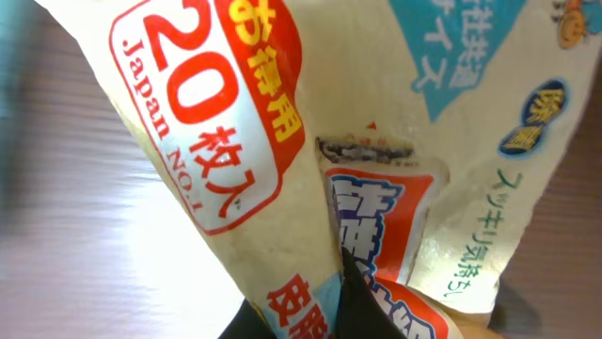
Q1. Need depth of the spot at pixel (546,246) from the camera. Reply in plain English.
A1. Measured from the camera, the spot at pixel (546,246) is 140 mm away.

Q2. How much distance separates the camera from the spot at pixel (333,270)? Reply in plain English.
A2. The distance between the lens and the spot at pixel (333,270) is 73 mm.

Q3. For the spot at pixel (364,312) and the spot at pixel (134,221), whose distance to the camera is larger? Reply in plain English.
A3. In terms of distance to the camera, between the spot at pixel (364,312) and the spot at pixel (134,221) the larger belongs to the spot at pixel (134,221).

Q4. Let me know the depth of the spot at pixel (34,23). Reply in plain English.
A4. Along the camera's viewing axis, the spot at pixel (34,23) is 88 mm out.

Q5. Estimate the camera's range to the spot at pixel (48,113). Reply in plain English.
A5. The estimated depth of the spot at pixel (48,113) from the camera is 95 mm.

